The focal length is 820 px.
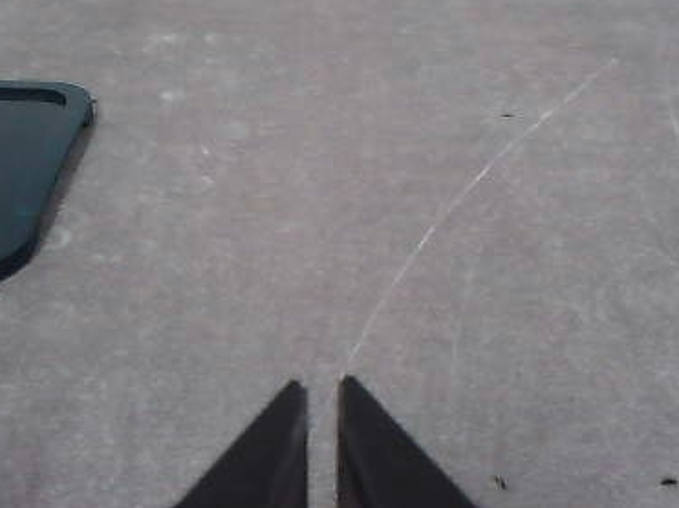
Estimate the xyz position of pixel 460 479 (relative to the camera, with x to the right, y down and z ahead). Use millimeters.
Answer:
(37, 69, 257)

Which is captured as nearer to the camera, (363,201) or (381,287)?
(381,287)

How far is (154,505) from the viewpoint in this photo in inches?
9.51

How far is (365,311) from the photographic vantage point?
317mm

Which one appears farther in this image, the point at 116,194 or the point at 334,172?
the point at 334,172

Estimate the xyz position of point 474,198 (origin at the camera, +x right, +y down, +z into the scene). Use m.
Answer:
(0.064, -0.026, 0.388)

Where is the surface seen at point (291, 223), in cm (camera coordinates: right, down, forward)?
(-2.1, -1.3, 36.0)

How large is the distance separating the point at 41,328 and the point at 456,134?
0.238 m

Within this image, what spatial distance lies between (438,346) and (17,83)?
0.890ft

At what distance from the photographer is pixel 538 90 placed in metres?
0.489

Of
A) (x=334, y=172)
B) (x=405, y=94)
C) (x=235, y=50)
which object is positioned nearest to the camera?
(x=334, y=172)

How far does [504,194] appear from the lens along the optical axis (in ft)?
1.288

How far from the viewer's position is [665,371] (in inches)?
11.92

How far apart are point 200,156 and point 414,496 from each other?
0.329 m

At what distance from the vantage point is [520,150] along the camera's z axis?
427mm

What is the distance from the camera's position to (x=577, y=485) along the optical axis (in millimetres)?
259

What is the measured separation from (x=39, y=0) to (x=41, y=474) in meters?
0.396

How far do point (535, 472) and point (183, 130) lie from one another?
0.248 m

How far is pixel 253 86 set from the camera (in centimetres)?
46.5

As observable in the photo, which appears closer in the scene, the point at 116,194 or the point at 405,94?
the point at 116,194

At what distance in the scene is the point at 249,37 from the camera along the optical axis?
0.523m

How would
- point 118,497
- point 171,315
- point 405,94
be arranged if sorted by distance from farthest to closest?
point 405,94
point 171,315
point 118,497
